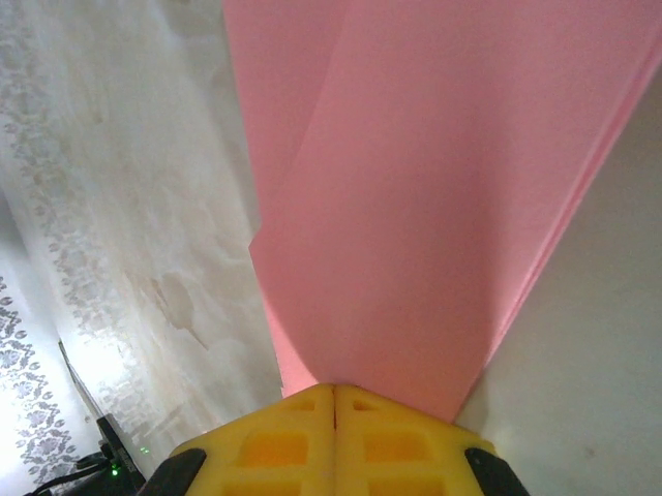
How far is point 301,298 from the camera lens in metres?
0.09

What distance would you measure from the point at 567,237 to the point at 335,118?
0.04 metres

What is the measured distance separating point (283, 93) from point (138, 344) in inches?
8.06

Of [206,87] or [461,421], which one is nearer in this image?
[461,421]

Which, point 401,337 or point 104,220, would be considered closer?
point 401,337

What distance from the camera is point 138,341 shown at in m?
0.23

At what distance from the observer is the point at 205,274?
0.13 m

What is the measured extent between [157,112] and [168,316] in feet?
0.30

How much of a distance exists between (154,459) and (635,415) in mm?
370

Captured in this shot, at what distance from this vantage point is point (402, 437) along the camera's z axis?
0.232 ft

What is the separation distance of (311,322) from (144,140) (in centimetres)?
8.4

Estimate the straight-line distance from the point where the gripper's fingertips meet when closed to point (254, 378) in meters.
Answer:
0.04

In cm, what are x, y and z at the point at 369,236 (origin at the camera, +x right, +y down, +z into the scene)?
(0.7, -0.3, 7.1)

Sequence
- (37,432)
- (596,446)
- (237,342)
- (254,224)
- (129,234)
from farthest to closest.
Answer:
(37,432) > (129,234) > (237,342) > (254,224) > (596,446)

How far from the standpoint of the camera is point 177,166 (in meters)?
0.12

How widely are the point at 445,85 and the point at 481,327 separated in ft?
0.11

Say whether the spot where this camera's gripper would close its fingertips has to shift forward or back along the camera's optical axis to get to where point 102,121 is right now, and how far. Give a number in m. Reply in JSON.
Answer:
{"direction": "forward", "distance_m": 0.058}

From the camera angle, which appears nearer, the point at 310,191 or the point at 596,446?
the point at 596,446

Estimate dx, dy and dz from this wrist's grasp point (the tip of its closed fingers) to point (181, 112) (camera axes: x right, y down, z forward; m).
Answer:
(-0.039, -0.072, 0.011)

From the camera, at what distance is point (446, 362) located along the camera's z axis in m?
0.07

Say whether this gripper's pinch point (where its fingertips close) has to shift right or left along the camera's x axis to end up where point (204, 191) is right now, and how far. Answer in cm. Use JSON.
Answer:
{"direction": "left", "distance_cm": 3.5}

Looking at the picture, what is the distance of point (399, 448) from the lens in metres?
0.07

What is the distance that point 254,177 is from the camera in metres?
0.09

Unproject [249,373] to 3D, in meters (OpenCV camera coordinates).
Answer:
(-0.026, 0.038, 0.128)

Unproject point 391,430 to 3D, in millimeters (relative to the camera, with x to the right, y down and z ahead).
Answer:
(10, 31, 71)

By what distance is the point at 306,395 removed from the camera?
8.4 centimetres

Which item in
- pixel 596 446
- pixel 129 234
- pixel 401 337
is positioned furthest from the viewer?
pixel 129 234
